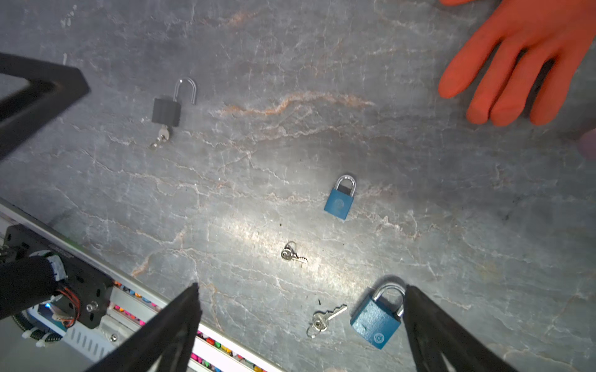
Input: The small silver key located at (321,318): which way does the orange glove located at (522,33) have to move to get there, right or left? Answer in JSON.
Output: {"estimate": "left"}
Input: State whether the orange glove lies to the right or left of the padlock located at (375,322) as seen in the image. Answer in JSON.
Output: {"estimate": "right"}
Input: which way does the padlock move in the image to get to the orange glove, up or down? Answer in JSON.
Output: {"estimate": "up"}
